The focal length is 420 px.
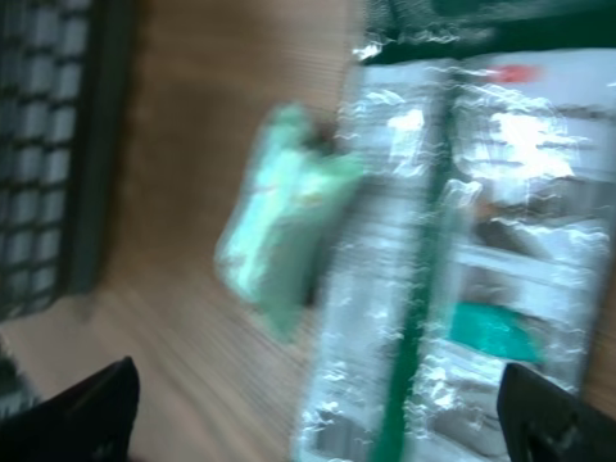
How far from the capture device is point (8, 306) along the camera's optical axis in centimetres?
36.6

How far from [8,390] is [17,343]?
1.779 meters

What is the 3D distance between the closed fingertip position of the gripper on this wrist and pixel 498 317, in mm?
121

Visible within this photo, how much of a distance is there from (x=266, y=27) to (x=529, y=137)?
191mm

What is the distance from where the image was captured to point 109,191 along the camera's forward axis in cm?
40.9

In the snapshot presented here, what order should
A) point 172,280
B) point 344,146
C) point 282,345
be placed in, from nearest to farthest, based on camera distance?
1. point 344,146
2. point 282,345
3. point 172,280

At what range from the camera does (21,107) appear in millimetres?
325

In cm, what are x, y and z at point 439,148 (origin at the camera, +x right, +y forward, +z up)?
(6.5, 20.3, 4.1)

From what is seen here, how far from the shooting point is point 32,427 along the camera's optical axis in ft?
0.211

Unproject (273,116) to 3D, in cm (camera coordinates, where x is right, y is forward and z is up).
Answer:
(-2.2, 27.9, 7.7)

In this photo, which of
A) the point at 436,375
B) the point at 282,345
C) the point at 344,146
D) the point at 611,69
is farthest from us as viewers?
the point at 282,345

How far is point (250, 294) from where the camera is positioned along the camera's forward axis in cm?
22.8

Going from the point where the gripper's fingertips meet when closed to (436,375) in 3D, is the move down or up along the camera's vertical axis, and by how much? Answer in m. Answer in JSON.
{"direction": "down", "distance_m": 0.036}

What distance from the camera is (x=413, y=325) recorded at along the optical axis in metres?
0.207

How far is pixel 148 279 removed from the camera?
373 millimetres

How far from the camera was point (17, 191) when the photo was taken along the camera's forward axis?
343mm

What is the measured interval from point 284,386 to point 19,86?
0.981ft

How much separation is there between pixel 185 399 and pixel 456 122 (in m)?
0.295

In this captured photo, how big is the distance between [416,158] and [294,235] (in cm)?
7.4

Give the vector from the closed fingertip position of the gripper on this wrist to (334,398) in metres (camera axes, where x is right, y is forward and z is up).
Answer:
(0.013, 0.141, -0.060)

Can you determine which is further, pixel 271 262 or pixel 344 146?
pixel 344 146

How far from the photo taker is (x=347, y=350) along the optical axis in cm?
23.1

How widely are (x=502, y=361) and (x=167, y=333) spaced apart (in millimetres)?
271

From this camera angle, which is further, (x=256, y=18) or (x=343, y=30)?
(x=256, y=18)

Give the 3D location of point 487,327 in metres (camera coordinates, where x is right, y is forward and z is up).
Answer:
(0.081, 0.186, -0.044)

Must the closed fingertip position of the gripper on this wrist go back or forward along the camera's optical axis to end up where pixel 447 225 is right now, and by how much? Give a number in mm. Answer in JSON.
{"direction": "forward", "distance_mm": 102}

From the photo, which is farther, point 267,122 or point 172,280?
point 172,280
